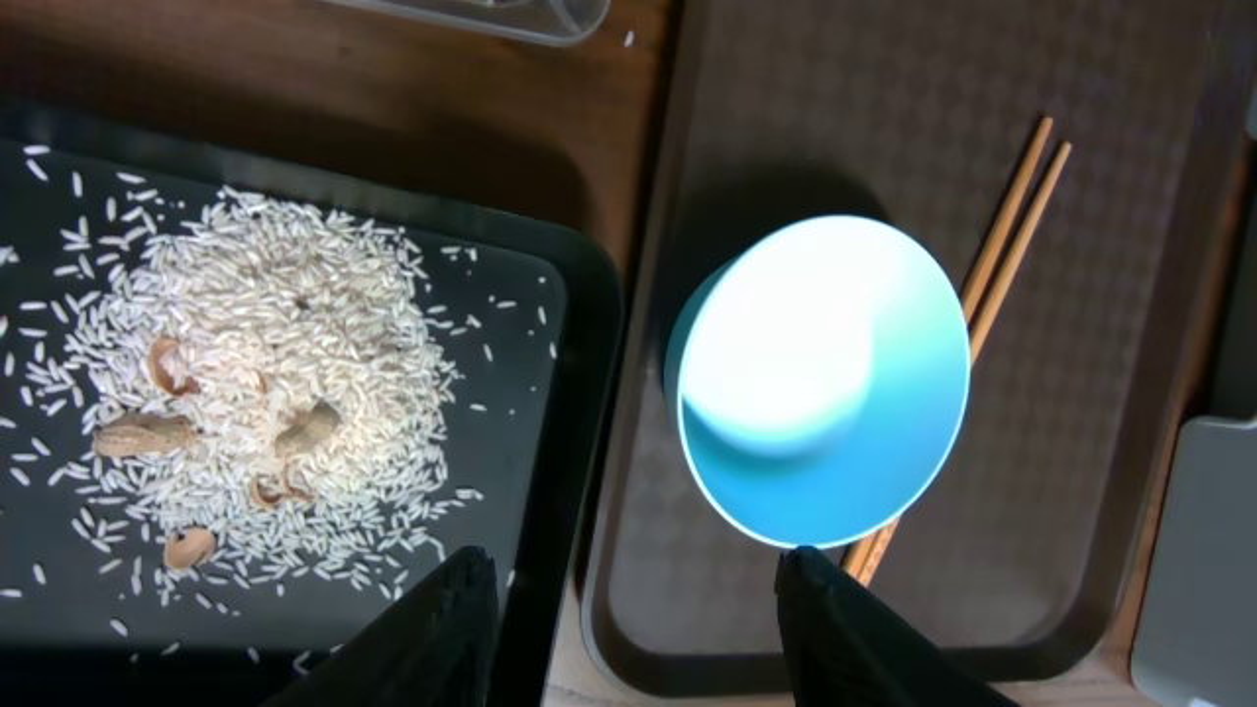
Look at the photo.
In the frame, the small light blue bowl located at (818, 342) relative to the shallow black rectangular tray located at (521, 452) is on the right.
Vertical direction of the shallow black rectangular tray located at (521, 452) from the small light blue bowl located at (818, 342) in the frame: down
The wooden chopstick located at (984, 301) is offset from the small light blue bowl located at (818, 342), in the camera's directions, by 88 millimeters to the right, 20 millimeters up and 31 millimeters forward.
